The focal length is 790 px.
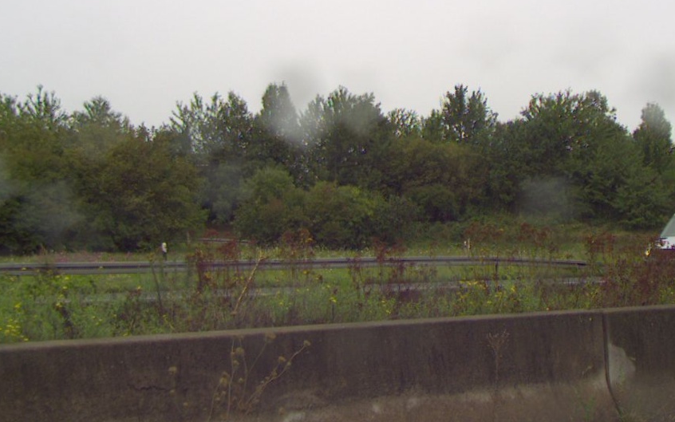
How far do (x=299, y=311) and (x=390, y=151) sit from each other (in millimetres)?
59660

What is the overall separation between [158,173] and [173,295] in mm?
33005

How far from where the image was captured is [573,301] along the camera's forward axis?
20.7 feet

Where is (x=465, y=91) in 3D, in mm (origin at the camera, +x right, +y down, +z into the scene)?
(11742, -10614, 72499)

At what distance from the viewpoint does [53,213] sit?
109 ft

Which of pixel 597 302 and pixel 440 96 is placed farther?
pixel 440 96

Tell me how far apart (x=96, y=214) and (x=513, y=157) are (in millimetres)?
38018

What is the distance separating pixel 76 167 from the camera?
115 feet

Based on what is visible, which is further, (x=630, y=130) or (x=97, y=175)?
(x=630, y=130)

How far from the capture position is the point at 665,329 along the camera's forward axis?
5756mm

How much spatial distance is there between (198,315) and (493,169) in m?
61.3

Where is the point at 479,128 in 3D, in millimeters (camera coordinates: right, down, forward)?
(11587, -6469, 64524)

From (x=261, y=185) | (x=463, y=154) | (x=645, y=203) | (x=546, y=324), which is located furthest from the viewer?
(x=463, y=154)

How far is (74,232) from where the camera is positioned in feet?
110

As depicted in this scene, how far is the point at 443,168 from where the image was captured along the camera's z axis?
62086 mm

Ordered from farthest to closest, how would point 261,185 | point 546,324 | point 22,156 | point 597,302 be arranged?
1. point 261,185
2. point 22,156
3. point 597,302
4. point 546,324

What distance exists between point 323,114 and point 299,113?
16.9ft

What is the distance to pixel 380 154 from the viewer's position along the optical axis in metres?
63.4

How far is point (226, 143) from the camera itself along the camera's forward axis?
211 feet

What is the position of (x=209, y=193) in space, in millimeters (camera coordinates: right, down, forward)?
(-10700, -1442, 65448)

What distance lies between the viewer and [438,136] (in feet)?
225

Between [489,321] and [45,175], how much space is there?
31652 mm

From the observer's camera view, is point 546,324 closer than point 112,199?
Yes
